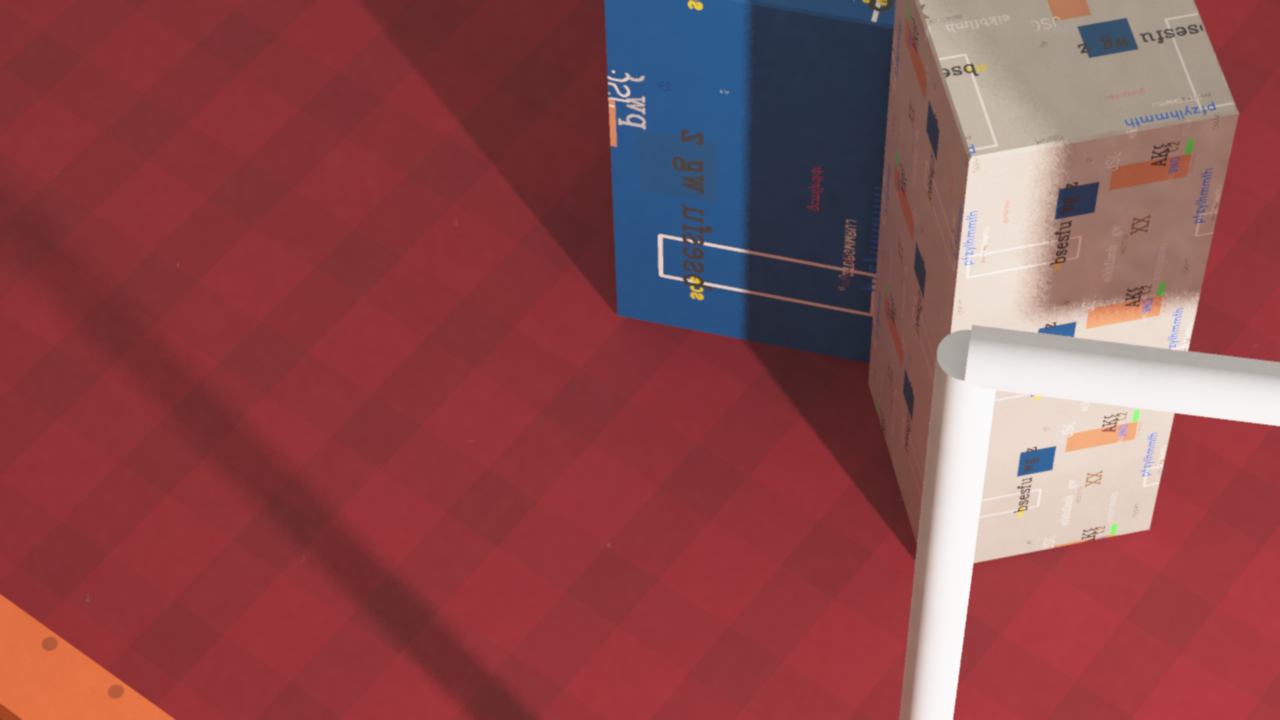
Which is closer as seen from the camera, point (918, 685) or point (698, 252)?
point (918, 685)

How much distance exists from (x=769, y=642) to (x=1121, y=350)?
1.298 feet

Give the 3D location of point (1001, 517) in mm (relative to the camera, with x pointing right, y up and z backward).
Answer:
(107, -46, -957)

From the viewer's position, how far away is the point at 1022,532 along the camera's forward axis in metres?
0.967

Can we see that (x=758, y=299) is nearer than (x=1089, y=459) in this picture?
No

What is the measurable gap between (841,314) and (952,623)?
349 millimetres

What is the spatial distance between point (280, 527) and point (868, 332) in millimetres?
190

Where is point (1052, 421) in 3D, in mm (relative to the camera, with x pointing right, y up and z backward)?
(117, -17, -918)

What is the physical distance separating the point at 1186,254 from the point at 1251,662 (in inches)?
6.06

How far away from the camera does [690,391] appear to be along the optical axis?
101.3 centimetres

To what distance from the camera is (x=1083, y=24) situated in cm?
83.1

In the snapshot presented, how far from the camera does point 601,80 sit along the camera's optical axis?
1084 millimetres

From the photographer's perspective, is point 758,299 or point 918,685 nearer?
point 918,685

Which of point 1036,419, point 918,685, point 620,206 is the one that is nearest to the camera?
point 918,685

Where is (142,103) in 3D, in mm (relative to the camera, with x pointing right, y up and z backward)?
(-166, 85, -1082)

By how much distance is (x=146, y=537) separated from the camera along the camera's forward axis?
987 millimetres

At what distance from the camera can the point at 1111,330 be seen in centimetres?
88.5

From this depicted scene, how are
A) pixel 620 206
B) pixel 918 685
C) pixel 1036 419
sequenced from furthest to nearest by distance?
pixel 620 206 > pixel 1036 419 > pixel 918 685

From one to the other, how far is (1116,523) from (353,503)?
0.231m

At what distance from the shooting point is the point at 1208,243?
860mm

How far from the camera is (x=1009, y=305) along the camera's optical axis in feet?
2.837

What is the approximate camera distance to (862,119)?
0.918m

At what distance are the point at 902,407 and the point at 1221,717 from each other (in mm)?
129
